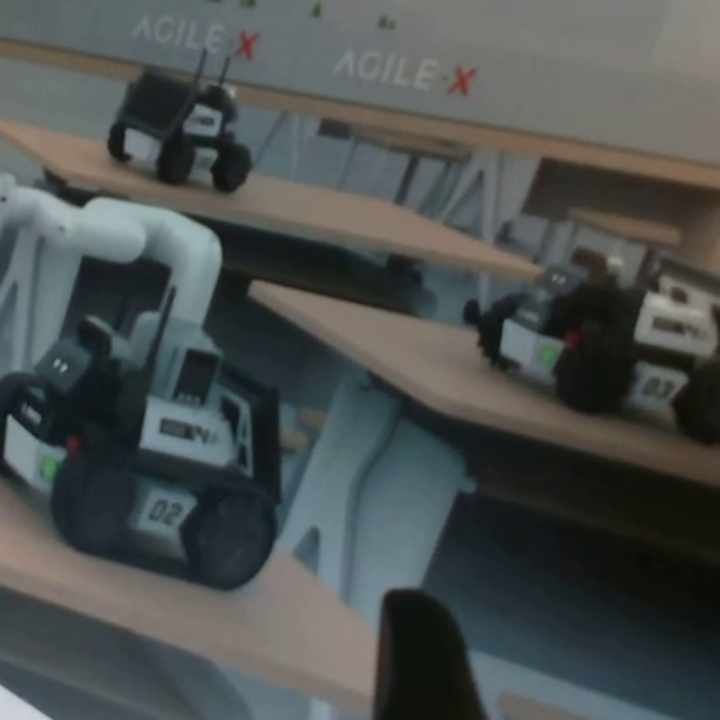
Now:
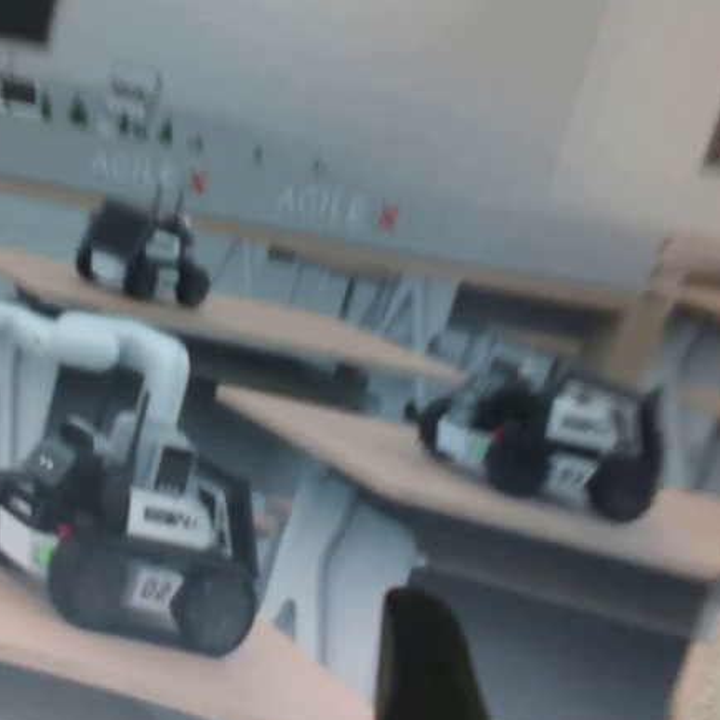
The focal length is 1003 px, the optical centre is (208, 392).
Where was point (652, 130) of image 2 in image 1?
out of view
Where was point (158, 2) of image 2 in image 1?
out of view
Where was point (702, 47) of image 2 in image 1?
out of view
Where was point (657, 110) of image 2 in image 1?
out of view
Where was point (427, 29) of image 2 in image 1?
out of view
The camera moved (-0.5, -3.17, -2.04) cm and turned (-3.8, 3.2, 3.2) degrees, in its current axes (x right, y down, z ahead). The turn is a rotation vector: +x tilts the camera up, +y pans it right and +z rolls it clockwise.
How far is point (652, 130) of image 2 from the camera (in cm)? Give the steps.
In image 1: out of view, so can't triangulate
Depth ≈ 14.5 cm
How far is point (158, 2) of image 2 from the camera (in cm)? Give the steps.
In image 1: out of view, so can't triangulate
Depth ≈ 18.3 cm
